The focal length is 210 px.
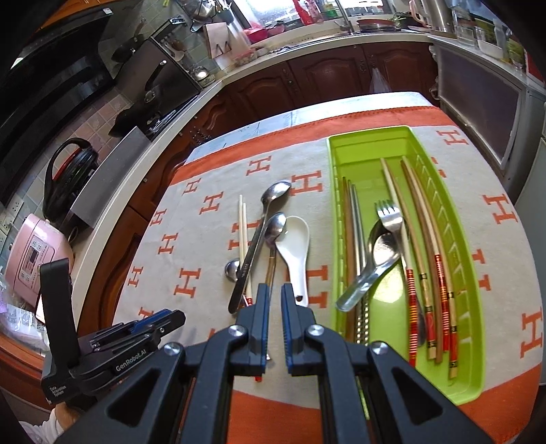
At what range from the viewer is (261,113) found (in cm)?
99.4

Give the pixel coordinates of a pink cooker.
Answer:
[38,256]

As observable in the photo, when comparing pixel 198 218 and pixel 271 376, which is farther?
pixel 198 218

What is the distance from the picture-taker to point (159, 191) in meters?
0.571

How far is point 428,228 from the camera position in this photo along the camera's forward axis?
170 mm

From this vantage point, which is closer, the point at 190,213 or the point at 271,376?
the point at 271,376

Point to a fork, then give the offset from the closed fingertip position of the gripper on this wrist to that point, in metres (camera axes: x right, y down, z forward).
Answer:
(389, 215), offset (0.112, -0.056, 0.053)

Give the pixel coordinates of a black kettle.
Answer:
(68, 178)

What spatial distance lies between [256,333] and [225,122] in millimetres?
1023

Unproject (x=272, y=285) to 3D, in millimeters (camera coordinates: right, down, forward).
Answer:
(-2, 54, 224)

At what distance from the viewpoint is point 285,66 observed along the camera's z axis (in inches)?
29.39

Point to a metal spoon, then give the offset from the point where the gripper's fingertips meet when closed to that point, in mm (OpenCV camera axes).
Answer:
(372, 270), offset (89, -5, 45)

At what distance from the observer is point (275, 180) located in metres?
0.321

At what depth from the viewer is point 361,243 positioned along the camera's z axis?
19.8cm

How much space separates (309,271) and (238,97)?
42.25 inches

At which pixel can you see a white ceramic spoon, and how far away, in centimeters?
(295,249), 22.9 centimeters

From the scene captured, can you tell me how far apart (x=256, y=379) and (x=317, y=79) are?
3.613 ft

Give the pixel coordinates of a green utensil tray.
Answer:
(471,342)

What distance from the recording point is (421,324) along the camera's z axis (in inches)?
5.05

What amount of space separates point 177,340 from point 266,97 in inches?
42.92

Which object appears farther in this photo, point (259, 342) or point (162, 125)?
point (162, 125)

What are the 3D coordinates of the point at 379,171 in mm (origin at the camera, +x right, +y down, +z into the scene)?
(140, -85, 242)

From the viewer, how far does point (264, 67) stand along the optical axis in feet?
2.507
